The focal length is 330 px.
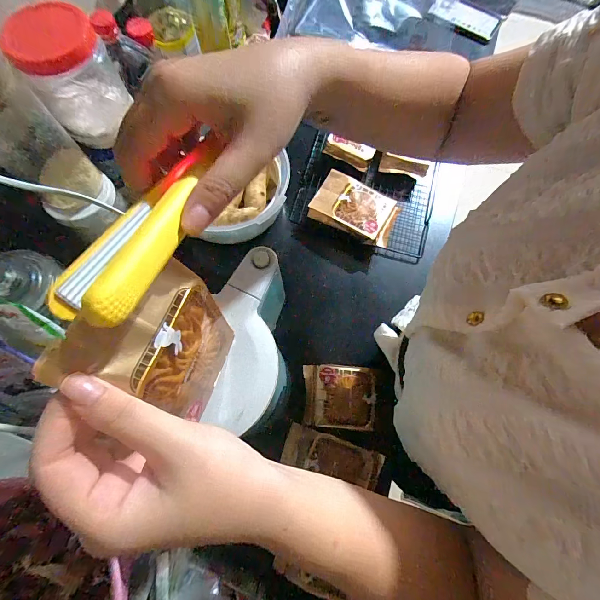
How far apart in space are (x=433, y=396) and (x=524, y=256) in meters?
0.12

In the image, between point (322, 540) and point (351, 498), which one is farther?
point (351, 498)

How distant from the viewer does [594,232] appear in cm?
18.5

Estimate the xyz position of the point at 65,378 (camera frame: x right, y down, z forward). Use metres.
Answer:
(-0.107, 0.036, 0.149)

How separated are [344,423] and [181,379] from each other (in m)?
0.32

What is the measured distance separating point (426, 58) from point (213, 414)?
35.0cm

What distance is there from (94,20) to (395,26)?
591 mm

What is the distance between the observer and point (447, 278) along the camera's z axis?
259 mm

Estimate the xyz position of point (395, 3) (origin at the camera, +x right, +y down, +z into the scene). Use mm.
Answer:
(196, -610, 670)

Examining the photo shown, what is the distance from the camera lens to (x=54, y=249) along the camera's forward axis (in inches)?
17.38

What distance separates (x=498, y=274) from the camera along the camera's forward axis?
22.7cm

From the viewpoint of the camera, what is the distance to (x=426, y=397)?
25.2 centimetres

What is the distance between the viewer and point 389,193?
630mm

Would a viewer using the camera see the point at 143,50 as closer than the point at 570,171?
No

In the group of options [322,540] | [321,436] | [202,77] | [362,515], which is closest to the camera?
[202,77]

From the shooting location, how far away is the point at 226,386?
0.885 feet

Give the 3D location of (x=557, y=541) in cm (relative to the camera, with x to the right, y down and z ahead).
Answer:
(13.0, 12.2, 16.4)

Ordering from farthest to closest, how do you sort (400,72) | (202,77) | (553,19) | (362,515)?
(553,19), (400,72), (362,515), (202,77)

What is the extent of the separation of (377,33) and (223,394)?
2.642 ft

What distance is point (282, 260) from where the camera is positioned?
23.59 inches

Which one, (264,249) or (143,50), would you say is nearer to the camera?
(264,249)

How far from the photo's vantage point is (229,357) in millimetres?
278

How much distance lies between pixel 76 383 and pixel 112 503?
5.6 centimetres
